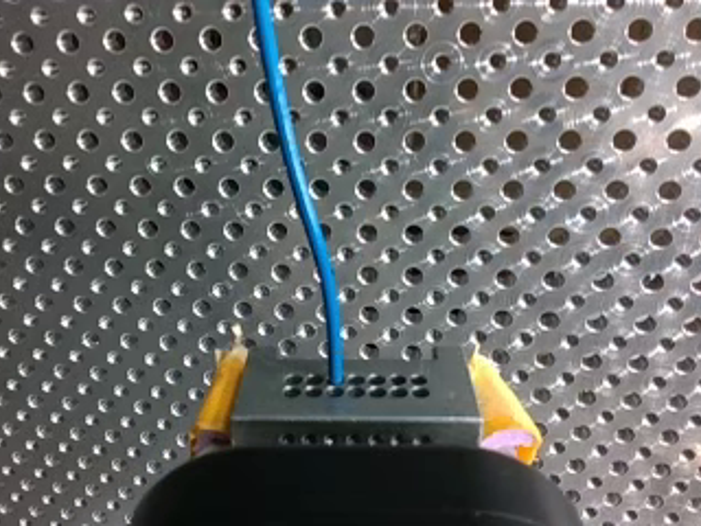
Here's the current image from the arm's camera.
Prompt: Of the two, point [139, 246] and point [434, 27], which is closest to the camera? Reply in plain English.
Response: Point [434, 27].

Prompt: From where this photo was taken, how far away is point [393, 336]? Reply in plain English.
Response: About 0.310 meters.

Prompt: Would you say point [307, 156] sits under 0.2 meters away from the camera?
Response: nope

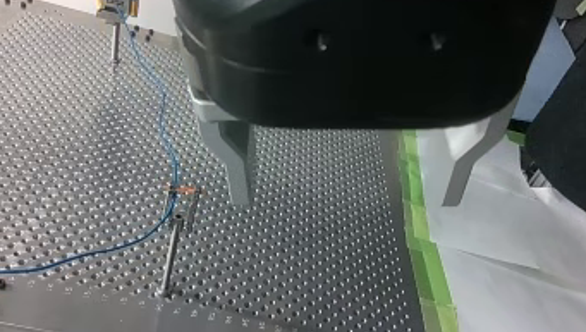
Prompt: Of the two, point [227, 255] and the short post at [114, 43], which is closest to the camera? Reply in plain English.
Response: Point [227, 255].

Prompt: From where this photo was taken, how far away is point [33, 269]? Reply in plain English.
Response: About 0.593 meters.

Prompt: Would you say point [339, 301] sits under 0.3 meters away from the camera?
Response: nope

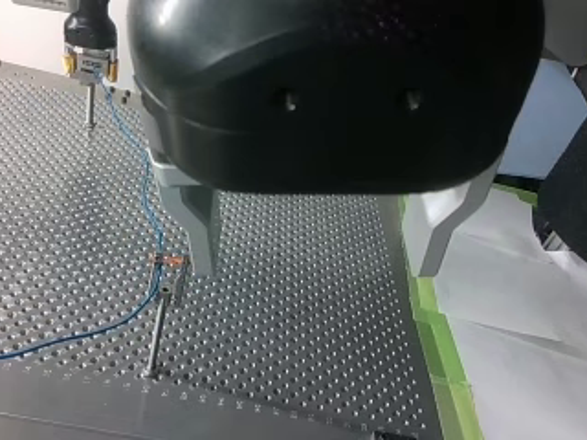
Prompt: Of the two, point [501, 173] and point [46, 283], which is closest to the camera? Reply in plain English.
Response: Point [46, 283].

Prompt: From where this photo was taken, how far away is point [151, 396]? Reply in plain English.
Response: About 0.565 meters.

Prompt: Would you say point [110, 87] sits under 2 meters away from the camera?
Response: yep

